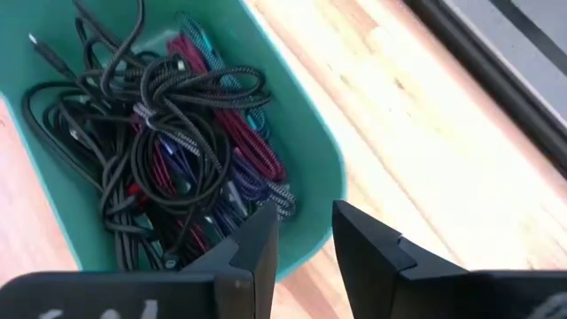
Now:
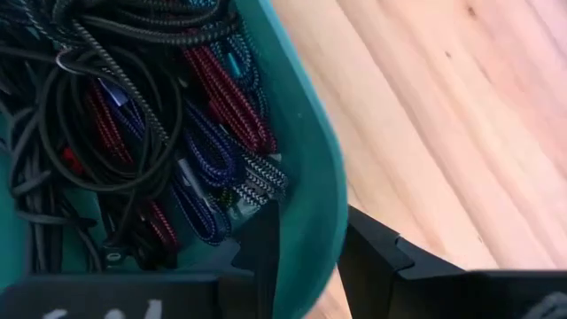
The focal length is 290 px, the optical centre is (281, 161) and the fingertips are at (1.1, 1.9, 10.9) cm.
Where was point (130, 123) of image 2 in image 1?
[178, 166]
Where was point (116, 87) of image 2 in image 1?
[170, 140]
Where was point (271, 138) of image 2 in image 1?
[283, 169]
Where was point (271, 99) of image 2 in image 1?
[278, 144]
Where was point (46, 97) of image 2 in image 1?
[136, 145]
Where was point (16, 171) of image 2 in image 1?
[107, 199]
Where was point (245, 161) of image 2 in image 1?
[271, 182]
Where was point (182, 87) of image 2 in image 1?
[226, 136]
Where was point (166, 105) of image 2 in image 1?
[218, 147]
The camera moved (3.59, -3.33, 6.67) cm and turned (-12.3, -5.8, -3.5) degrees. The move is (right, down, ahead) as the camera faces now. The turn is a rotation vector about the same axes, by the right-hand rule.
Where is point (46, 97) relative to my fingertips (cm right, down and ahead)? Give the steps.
Match in image 1: (136, 145)
Lens distortion: small
With the camera's turn undone = (136, 145) rotated by (12.3, 5.8, 3.5) degrees = (170, 75)
Parallax in x = 170 − 46 = 124 px
Pixels from centre = 170 − 281 = -111 px
Depth = (focal length × move right − pixels from centre × move ahead) / parallax = (290 × 3.59 − (-111) × 6.67) / 124 = (1041.1 − (-740.37)) / 124 = 1781.47 / 124 = 14.4 cm
Right of the camera = (x − centre x) × depth / focal length = (46 − 281) × 14.4 / 290 = -11.7 cm
Down from the camera = (y − centre y) × depth / focal length = (97 − 161) × 14.4 / 290 = -3.2 cm
Offset = (right, down, depth) − fingertips = (-11.7, -3.2, 14.4) − (1.1, 1.9, 10.9) = (-12.8, -5.1, 3.5) cm
Is that point where the fingertips would close? no
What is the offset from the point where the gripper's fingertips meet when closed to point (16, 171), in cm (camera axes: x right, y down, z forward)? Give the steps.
Match in image 1: (107, 199)
Lens distortion: small
With the camera's turn undone = (107, 199) rotated by (12.3, 5.8, 3.5) degrees = (145, 127)
Parallax in x = 145 − 16 = 129 px
Pixels from centre = 145 − 281 = -136 px
Depth = (focal length × move right − pixels from centre × move ahead) / parallax = (290 × 3.59 − (-136) × 6.67) / 129 = (1041.1 − (-907.12)) / 129 = 1948.22 / 129 = 15.1 cm
Right of the camera ≈ -14.0 cm
Down from the camera ≈ 0.5 cm
Offset = (right, down, depth) − fingertips = (-14.0, 0.5, 15.1) − (1.1, 1.9, 10.9) = (-15.1, -1.4, 4.2) cm
Is that point where the fingertips would close? no
